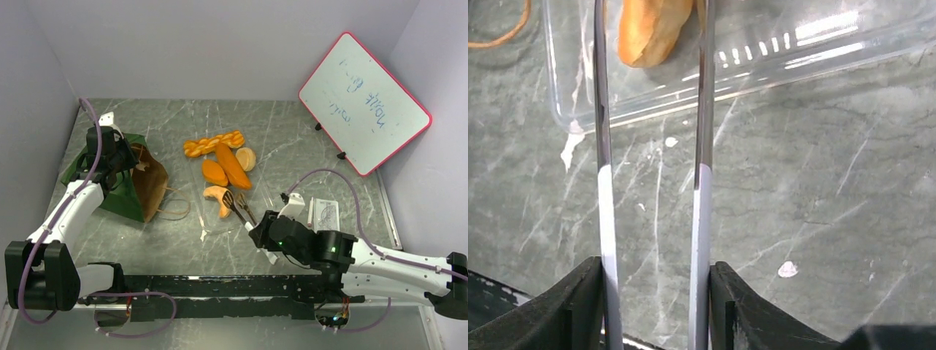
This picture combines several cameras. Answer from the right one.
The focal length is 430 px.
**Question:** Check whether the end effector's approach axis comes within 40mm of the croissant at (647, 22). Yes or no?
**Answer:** Yes

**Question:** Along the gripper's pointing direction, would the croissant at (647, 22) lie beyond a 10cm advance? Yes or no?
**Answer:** Yes

